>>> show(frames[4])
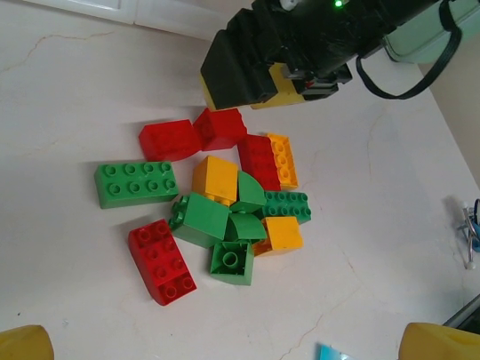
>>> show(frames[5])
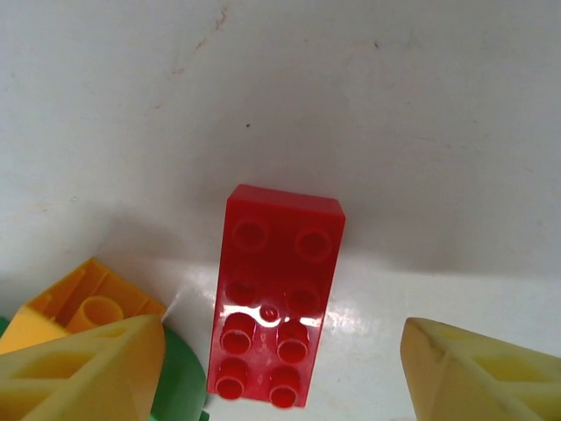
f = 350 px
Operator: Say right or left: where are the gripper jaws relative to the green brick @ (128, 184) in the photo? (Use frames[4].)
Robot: Right
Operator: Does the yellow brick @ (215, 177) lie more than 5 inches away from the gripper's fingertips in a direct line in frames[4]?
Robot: Yep
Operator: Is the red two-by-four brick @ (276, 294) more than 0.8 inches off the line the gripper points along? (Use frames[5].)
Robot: Nope
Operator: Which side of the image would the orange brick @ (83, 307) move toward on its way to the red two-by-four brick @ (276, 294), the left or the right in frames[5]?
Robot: Right
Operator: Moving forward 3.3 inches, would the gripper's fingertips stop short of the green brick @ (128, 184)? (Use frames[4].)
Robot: Yep
